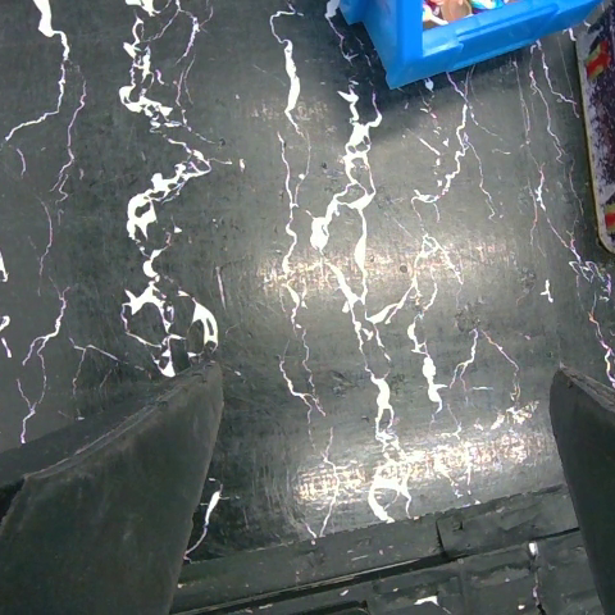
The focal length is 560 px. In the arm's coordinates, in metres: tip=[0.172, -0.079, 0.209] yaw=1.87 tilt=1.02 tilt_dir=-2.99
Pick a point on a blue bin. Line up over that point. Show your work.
Blue bin: at (423, 51)
Where the gripper would land: (310, 382)
Error right in the image ≈ 0.054 m
Error up in the image ≈ 0.188 m
Image right, in the arm's axes = (cos(yaw), sin(yaw)) = (cos(1.87), sin(1.87)) = (-0.295, 0.956)
Image up, in the arm's axes = (-sin(yaw), cos(yaw)) = (-0.956, -0.295)
Move = error right · image right + error up · image up = 0.054 · (-0.295, 0.956) + 0.188 · (-0.956, -0.295) = (-0.196, -0.004) m
Goal = tip + move = (0.172, -0.079) + (-0.196, -0.004) = (-0.024, -0.083) m
Length of the move = √((-0.196)² + (-0.004)²) = 0.196 m
Lined up to begin with (within 0.02 m)? 0.196 ≥ 0.02, so no
